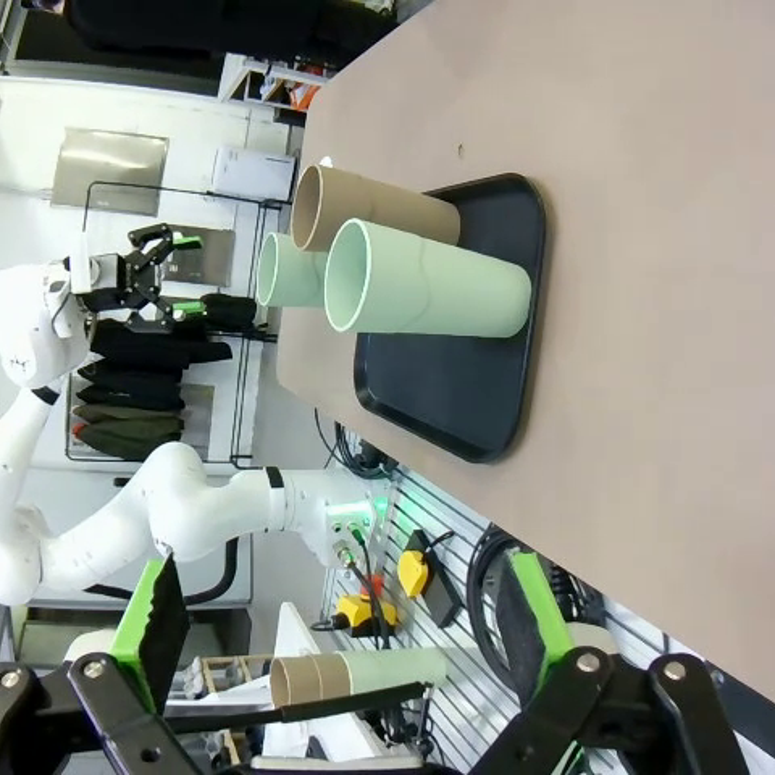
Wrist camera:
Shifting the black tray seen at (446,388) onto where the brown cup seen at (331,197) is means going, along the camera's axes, 0.118 m to the left, 0.170 m up and 0.087 m back.
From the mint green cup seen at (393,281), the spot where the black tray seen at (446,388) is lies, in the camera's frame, 0.074 m to the right, 0.071 m down and 0.185 m forward.
